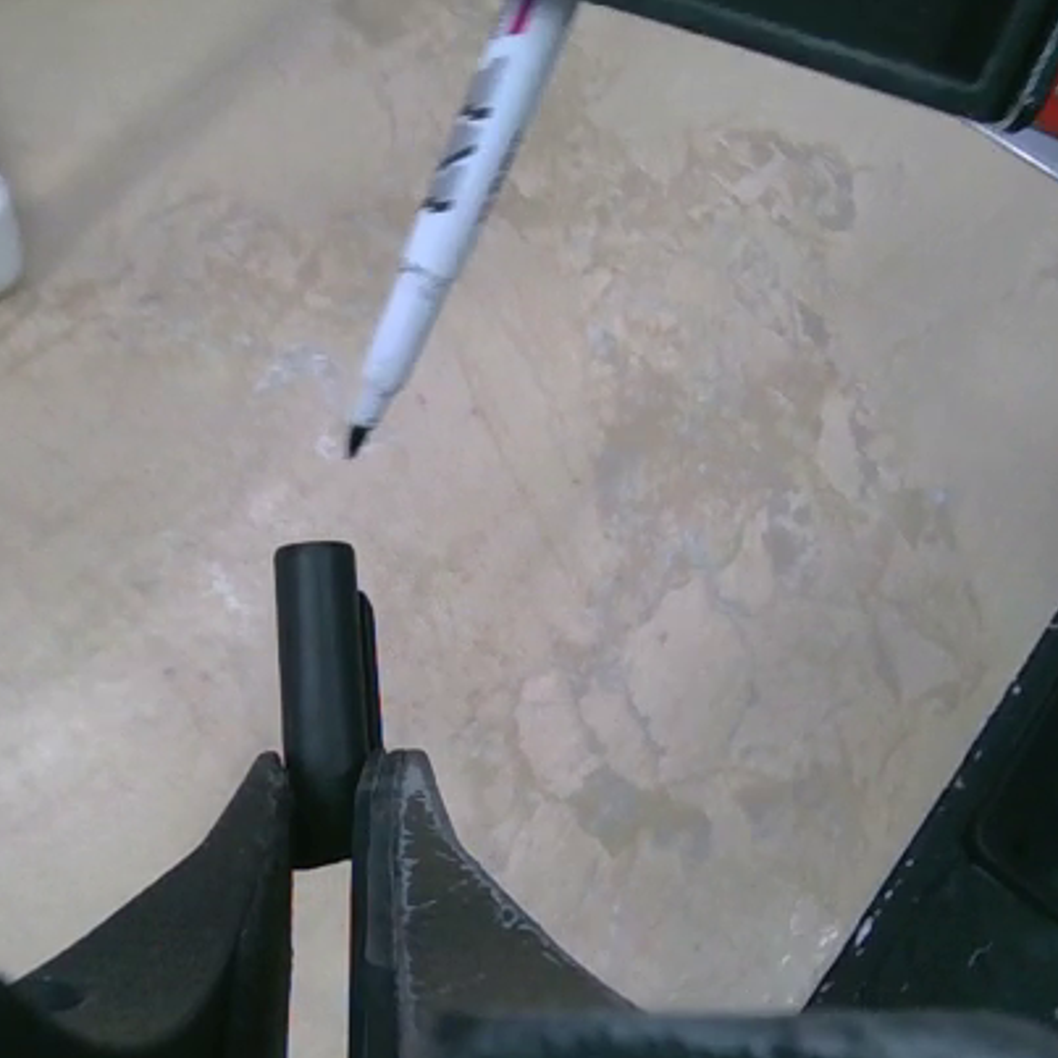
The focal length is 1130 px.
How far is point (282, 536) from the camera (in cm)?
40.8
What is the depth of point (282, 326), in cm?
45.0
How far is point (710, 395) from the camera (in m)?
0.459
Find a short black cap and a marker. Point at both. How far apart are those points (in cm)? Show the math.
Short black cap: at (318, 647), depth ≈ 14.4 cm
Marker: at (463, 166), depth ≈ 17.0 cm
Offset across the image ≈ 7.4 cm
Depth offset = 17.0 − 14.4 = 2.6 cm
Straight-line distance = √(offset across the image² + depth offset²) = √(7.4² + 2.6²) = 7.8 cm
